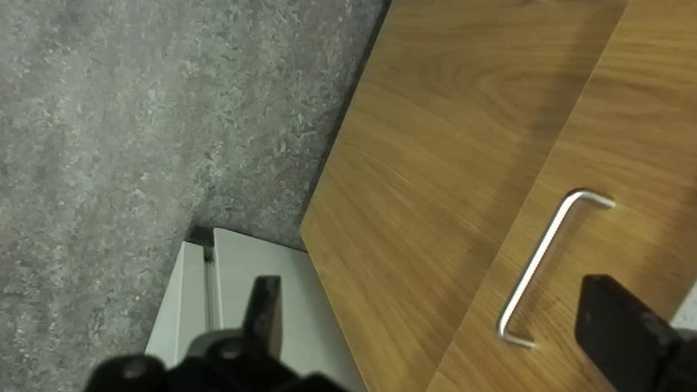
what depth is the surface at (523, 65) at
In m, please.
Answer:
Around 0.484 m.
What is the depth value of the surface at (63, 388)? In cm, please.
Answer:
About 110.4 cm.
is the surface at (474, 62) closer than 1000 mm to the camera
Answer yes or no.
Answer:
yes
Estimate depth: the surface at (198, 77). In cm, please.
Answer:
About 97.4 cm.
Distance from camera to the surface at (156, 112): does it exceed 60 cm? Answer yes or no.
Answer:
yes
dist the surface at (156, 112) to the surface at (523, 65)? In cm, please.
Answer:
I'd say 69.7 cm.
